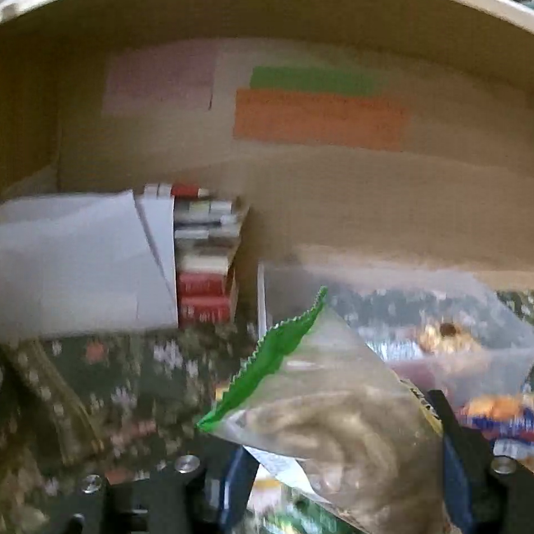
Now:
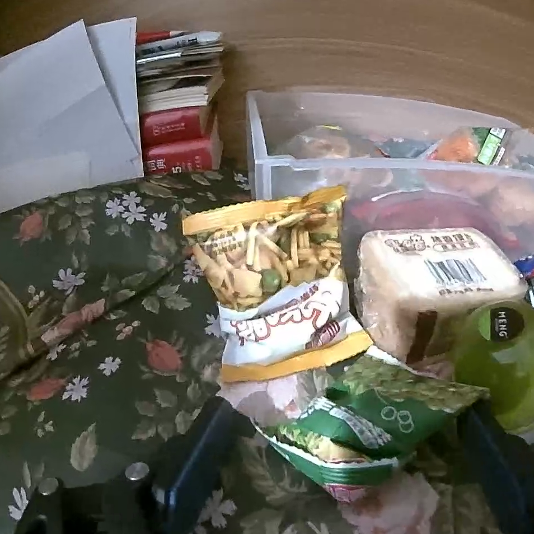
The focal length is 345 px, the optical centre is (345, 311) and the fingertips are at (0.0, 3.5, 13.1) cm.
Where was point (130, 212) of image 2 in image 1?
[171, 359]
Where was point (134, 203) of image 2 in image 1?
[174, 351]
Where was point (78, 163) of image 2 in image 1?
[128, 303]
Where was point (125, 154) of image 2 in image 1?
[164, 303]
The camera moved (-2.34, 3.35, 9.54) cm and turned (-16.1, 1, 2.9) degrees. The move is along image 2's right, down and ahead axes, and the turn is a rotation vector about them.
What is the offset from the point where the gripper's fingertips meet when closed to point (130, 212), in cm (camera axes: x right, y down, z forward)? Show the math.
Same point in image 1: (171, 359)
Lens distortion: too large to triangulate
Depth by eye ≈ 17.8 cm
Right of the camera ≈ -13.4 cm
Down from the camera ≈ -6.1 cm
From the fingertips = (right, down, depth) − fingertips = (-13.4, -6.1, 17.8) − (0.0, 3.5, 13.1) = (-13.4, -9.6, 4.7) cm
If I closed now, would that point be between the fingertips? no
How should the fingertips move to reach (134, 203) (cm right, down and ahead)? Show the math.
Same point in image 1: (174, 351)
Lens distortion: too large to triangulate
Depth by eye ≈ 18.1 cm
Right of the camera ≈ -13.4 cm
Down from the camera ≈ -6.8 cm
From the fingertips = (right, down, depth) − fingertips = (-13.4, -6.8, 18.1) − (0.0, 3.5, 13.1) = (-13.4, -10.3, 5.0) cm
If I closed now, would that point be between the fingertips? no
